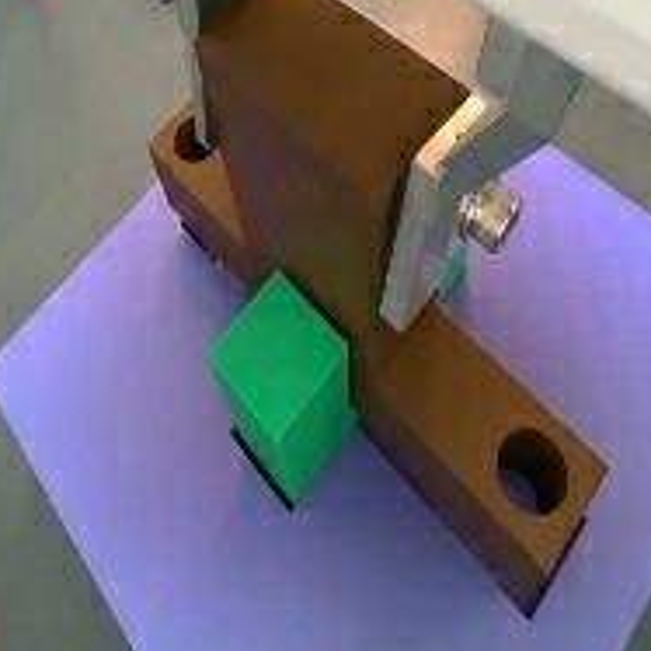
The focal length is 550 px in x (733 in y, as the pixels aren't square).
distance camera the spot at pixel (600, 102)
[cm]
About 32.7 cm.
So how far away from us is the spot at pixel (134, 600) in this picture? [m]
About 0.191 m.
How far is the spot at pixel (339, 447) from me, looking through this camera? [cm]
About 20.6 cm.
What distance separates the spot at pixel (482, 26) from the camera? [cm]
About 35.6 cm.
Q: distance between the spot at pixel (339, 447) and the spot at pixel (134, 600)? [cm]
About 8.5 cm.
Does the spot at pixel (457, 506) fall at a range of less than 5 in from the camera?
No.
